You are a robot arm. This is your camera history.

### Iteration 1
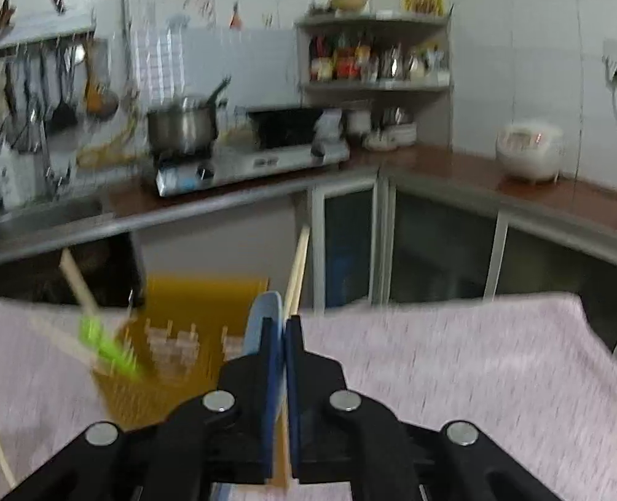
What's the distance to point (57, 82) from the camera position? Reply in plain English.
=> Roughly 105.9 cm.
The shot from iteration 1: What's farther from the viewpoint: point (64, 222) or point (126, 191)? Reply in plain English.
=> My answer is point (126, 191).

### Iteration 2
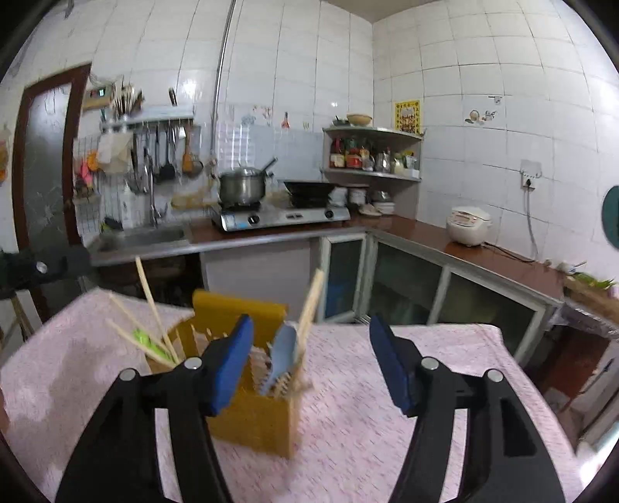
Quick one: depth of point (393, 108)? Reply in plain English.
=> I'd estimate 163.5 cm.
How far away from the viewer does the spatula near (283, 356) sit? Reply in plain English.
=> Its depth is about 22.3 cm.

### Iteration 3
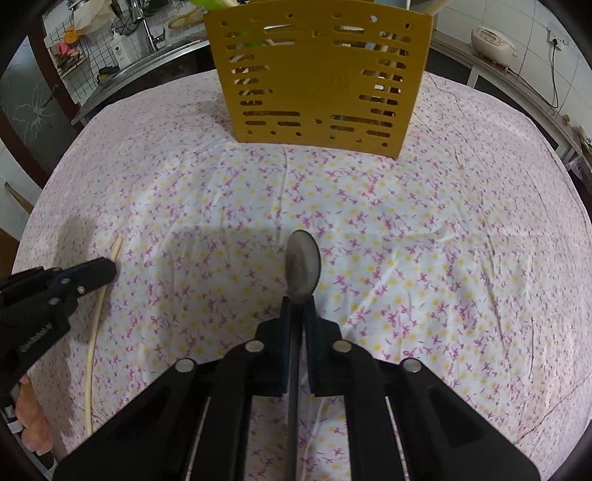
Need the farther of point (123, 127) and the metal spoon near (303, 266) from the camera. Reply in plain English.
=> It would be point (123, 127).

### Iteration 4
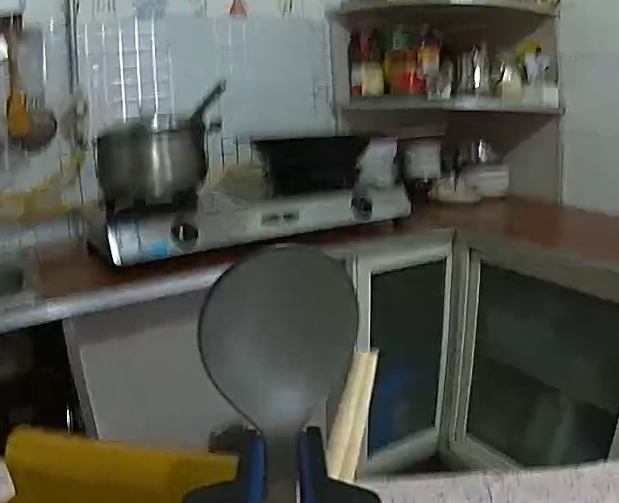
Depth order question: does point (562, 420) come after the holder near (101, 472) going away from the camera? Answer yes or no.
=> yes
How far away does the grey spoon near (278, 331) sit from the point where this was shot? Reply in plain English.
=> The camera is 12.3 cm from the grey spoon near (278, 331).
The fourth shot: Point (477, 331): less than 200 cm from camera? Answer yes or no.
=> yes
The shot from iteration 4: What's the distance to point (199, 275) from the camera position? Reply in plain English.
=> The camera is 95.3 cm from point (199, 275).
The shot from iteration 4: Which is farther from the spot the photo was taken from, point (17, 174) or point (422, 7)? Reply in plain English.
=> That would be point (422, 7).
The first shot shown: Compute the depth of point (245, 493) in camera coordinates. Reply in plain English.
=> It's 28.3 cm away.
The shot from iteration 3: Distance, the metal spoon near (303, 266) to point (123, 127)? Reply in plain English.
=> About 36.8 cm.
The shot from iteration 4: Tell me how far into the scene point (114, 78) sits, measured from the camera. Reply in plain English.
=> I'd say 135.4 cm.
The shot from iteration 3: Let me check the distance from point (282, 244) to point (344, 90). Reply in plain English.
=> 12.0 cm or so.
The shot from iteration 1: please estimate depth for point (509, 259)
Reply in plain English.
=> That's 105.8 cm.
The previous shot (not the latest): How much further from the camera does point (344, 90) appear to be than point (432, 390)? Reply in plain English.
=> 8.3 cm behind.
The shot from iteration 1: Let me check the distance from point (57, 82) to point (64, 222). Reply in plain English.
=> Straight line: 57.9 cm.
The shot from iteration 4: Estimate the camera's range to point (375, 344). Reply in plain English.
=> It's 124.4 cm away.
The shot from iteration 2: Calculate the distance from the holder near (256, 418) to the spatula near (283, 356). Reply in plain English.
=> 7.0 cm
